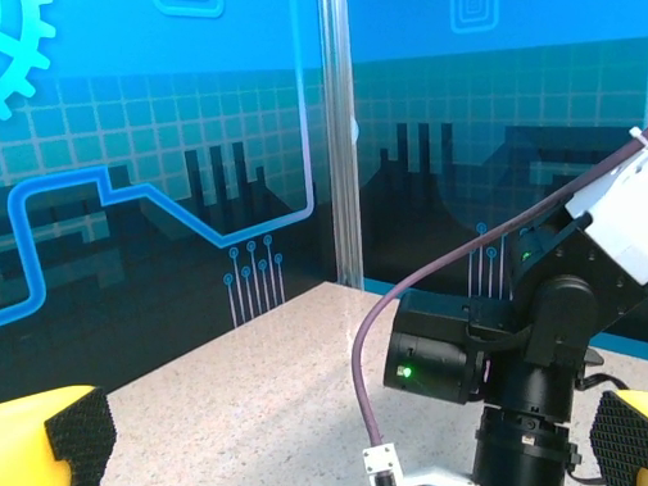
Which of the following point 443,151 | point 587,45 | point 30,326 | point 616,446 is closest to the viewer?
point 616,446

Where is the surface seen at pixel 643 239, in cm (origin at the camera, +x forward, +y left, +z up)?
(26.6, -17.6, 0.2)

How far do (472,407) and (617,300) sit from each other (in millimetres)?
341

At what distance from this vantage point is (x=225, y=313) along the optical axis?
2.649ft

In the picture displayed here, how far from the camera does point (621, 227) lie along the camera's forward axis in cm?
26.7

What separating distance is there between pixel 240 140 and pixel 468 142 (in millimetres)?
361

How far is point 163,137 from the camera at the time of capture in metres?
0.68

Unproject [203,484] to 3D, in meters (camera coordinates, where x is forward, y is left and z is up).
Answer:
(0.504, 0.120, -0.240)

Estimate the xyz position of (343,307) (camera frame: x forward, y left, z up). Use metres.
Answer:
(0.867, -0.034, -0.111)

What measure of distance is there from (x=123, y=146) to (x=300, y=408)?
1.304ft

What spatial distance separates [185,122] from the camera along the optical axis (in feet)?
2.31

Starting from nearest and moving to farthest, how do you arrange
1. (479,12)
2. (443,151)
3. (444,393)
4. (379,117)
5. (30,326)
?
(444,393), (30,326), (479,12), (443,151), (379,117)

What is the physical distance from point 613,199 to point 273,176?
63.1 cm

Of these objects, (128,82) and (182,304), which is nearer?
(128,82)

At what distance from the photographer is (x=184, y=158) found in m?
0.71

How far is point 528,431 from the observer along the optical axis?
0.998ft

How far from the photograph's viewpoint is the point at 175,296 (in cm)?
73.4

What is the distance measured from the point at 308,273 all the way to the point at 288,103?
1.029ft

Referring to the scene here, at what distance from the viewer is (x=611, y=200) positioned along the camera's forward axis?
0.27 meters

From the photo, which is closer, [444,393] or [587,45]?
[444,393]

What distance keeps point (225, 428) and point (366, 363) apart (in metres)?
0.21

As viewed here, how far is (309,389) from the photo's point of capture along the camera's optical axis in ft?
2.12

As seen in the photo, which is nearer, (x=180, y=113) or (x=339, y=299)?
(x=180, y=113)
